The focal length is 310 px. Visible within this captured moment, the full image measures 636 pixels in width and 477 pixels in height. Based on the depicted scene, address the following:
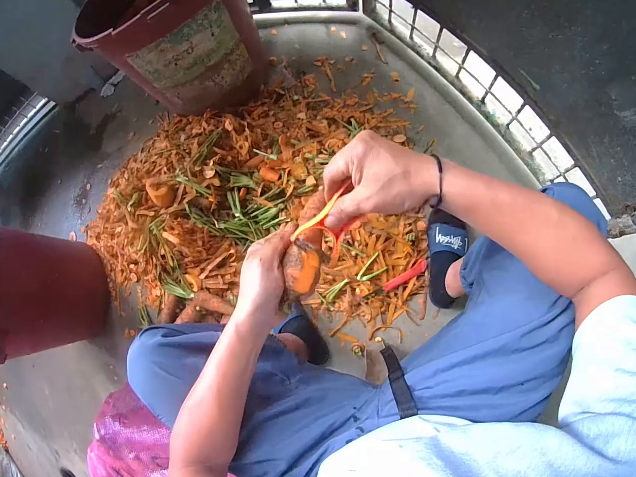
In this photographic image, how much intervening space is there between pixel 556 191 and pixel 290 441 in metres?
0.487

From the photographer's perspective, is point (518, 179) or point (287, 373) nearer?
point (287, 373)

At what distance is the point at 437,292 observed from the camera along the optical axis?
2.400 ft

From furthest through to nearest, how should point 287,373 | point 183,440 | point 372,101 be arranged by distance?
point 372,101
point 287,373
point 183,440

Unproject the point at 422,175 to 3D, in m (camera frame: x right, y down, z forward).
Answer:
(0.097, -0.059, 0.277)

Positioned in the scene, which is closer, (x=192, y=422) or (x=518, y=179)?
(x=192, y=422)

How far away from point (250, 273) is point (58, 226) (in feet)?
4.045

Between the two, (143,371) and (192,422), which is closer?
(192,422)

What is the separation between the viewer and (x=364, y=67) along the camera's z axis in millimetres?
878

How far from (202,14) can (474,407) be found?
85.3cm

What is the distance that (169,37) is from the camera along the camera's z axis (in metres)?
0.498

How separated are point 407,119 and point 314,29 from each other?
48.0cm

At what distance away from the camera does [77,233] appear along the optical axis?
0.964 metres

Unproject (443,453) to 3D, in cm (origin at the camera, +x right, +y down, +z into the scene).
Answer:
(11.0, 19.9, 21.9)

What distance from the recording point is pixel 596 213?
11.32 inches

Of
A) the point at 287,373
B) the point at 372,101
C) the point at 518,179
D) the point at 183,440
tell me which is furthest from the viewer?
the point at 372,101

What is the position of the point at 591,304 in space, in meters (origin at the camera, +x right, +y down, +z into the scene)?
(0.275, 0.071, 0.220)

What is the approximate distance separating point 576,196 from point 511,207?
0.508 ft

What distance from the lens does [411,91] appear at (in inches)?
33.22

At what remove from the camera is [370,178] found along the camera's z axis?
285 mm

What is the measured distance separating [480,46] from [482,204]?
22.50 inches

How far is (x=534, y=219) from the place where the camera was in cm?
25.3

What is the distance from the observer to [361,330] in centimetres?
79.1
